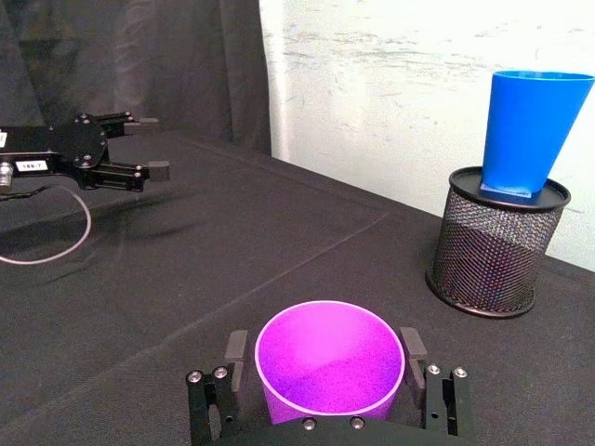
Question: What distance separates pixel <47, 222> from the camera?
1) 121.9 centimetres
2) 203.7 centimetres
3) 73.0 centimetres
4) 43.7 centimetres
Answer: 4) 43.7 centimetres

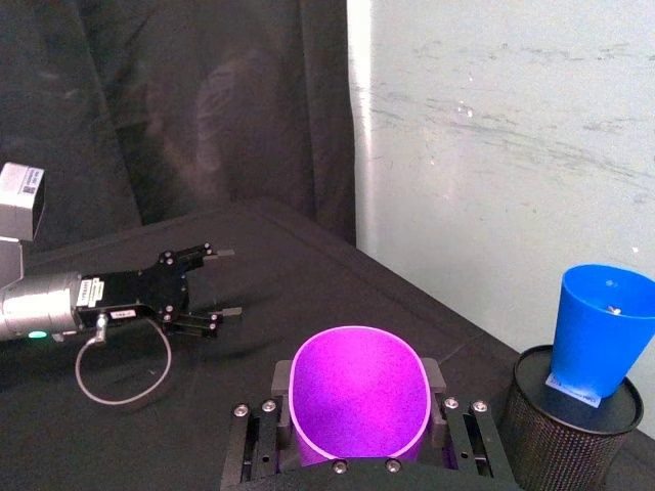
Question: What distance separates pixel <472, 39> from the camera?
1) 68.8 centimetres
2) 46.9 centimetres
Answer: 1) 68.8 centimetres

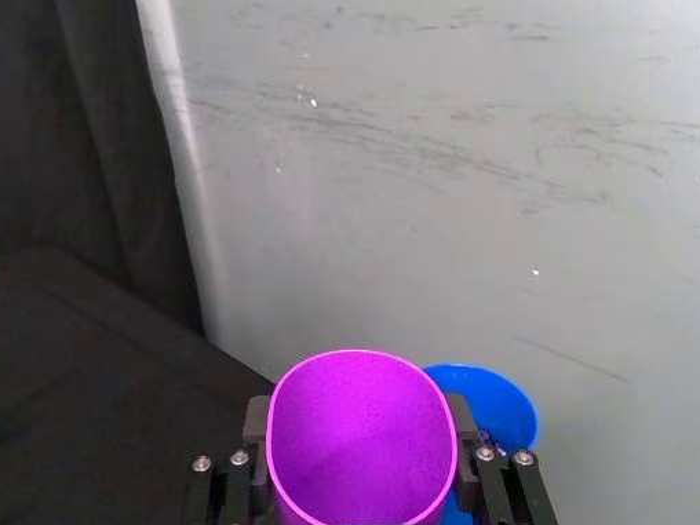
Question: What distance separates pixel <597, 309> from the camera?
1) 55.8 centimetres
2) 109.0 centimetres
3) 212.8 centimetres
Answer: 1) 55.8 centimetres

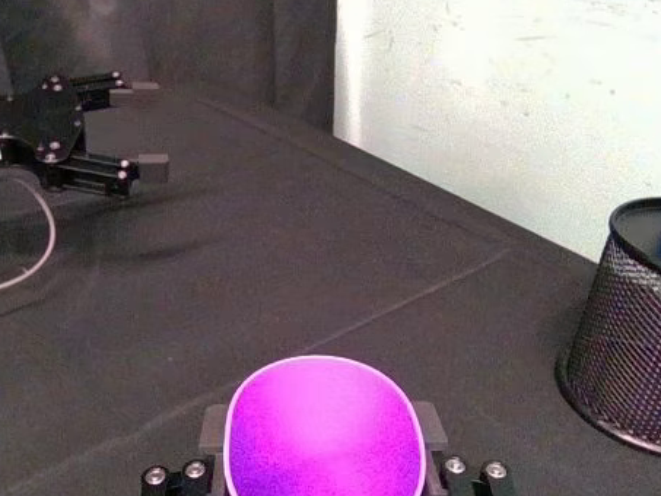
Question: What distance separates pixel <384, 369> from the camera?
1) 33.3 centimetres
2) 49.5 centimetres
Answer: 1) 33.3 centimetres

